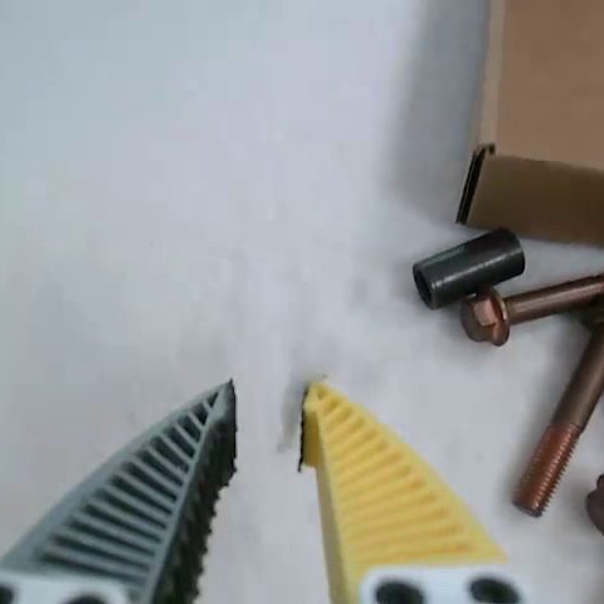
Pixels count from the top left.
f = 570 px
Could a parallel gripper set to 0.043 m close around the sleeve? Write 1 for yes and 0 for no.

1

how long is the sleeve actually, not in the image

about 0.038 m

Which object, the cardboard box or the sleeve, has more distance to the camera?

the cardboard box

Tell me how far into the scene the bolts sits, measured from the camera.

about 0.180 m

